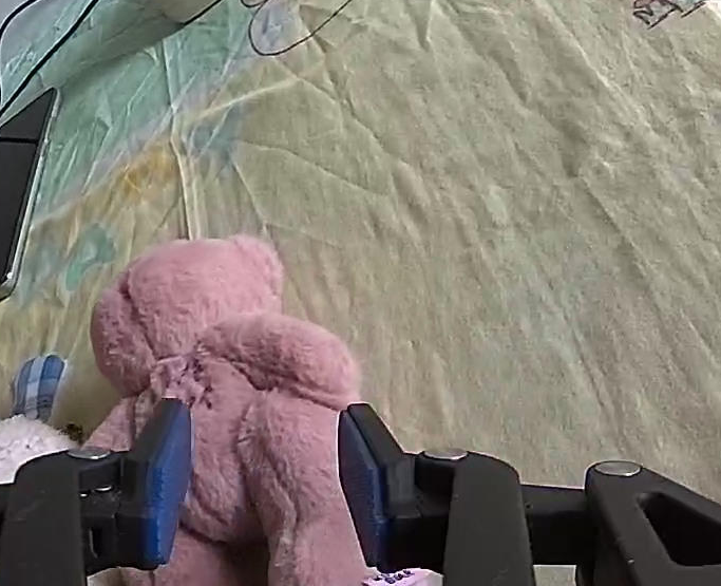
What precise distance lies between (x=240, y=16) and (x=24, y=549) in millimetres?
379

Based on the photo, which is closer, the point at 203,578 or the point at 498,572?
the point at 498,572

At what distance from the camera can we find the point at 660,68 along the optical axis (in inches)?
9.17

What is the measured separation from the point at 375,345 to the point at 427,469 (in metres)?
0.147

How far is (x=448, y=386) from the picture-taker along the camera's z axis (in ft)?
0.750

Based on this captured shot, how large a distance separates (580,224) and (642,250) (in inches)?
0.91

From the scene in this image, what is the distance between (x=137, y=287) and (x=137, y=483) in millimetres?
145

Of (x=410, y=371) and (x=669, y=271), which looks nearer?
(x=669, y=271)

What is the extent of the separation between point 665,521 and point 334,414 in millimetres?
135

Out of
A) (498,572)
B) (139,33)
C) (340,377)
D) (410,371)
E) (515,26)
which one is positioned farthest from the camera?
(139,33)

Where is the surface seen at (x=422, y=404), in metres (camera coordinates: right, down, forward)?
(0.019, 0.033, 0.230)

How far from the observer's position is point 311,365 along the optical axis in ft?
0.713

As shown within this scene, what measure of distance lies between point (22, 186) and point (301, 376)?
308mm

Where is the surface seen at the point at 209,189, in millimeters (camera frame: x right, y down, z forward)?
(-67, -46, 345)

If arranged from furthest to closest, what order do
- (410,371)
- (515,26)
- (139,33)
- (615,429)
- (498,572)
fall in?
(139,33) → (515,26) → (410,371) → (615,429) → (498,572)

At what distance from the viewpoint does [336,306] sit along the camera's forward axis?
0.268m

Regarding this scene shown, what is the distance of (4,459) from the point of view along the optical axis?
9.27 inches

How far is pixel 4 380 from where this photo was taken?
0.370 meters

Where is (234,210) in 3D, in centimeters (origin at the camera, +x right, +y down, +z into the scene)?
(-5.3, -3.4, 32.7)

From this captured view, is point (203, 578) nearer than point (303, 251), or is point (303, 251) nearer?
point (203, 578)

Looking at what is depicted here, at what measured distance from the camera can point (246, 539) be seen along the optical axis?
0.218 m

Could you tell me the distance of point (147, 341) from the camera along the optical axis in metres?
0.238

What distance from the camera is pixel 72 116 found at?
1.539ft
